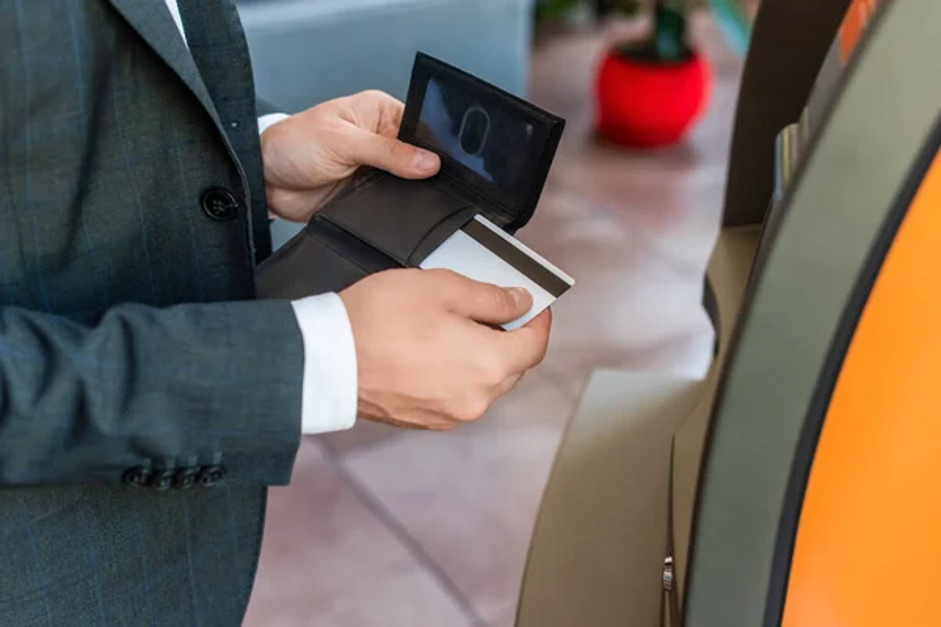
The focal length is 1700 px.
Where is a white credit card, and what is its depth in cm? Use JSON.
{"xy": [501, 265], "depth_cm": 110.2}
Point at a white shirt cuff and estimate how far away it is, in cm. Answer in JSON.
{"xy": [326, 366], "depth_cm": 100.4}
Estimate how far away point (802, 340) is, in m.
0.856
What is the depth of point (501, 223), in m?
1.112
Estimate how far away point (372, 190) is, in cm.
116.4
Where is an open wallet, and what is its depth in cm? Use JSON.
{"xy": [430, 207], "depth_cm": 113.4}
